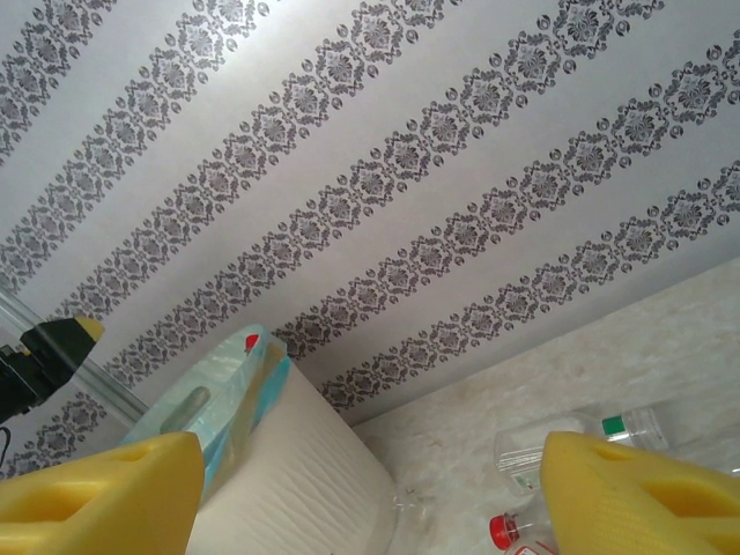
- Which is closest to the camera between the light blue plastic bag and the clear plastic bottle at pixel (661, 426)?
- the clear plastic bottle
